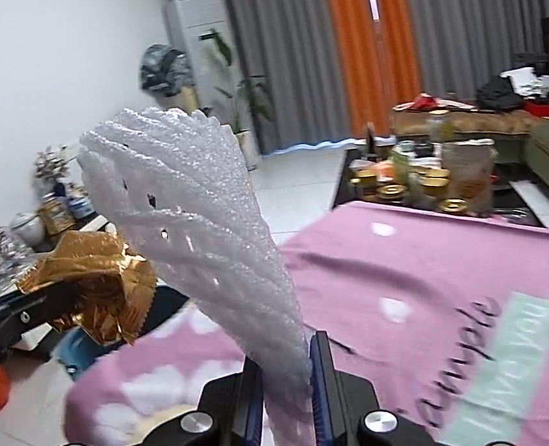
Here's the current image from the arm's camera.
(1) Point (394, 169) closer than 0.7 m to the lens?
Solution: no
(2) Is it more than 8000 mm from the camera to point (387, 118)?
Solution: no
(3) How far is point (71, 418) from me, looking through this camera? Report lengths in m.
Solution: around 0.281 m
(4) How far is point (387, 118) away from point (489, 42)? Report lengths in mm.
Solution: around 1259 mm
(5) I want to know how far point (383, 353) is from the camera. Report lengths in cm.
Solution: around 29.1 cm
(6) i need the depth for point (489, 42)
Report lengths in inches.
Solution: around 118.6 in
